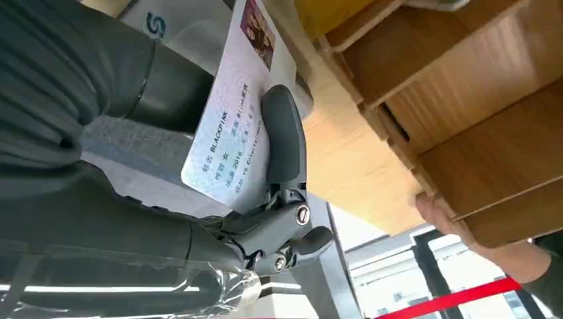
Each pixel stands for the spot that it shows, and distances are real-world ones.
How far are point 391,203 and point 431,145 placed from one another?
0.889 ft

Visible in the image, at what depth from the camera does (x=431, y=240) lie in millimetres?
2872

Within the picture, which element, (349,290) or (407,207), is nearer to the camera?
(407,207)

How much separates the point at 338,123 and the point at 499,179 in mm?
136

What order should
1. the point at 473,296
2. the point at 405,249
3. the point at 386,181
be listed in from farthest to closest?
the point at 405,249 → the point at 473,296 → the point at 386,181

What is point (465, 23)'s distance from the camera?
4.53 inches

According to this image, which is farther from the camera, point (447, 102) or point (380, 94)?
point (447, 102)

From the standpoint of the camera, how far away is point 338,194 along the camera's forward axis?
387 millimetres

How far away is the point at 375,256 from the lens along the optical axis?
2937 mm

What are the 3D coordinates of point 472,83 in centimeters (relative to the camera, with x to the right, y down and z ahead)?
(11.6, -4.8, 17.3)

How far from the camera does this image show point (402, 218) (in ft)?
1.709

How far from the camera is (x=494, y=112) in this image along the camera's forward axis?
0.183 metres

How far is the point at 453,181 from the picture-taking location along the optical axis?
0.186 metres

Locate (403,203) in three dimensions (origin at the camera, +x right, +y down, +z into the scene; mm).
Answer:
(196, 68, 463)

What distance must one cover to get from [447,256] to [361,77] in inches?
126.57

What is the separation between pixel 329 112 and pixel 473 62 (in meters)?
0.116

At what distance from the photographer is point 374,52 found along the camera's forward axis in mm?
143
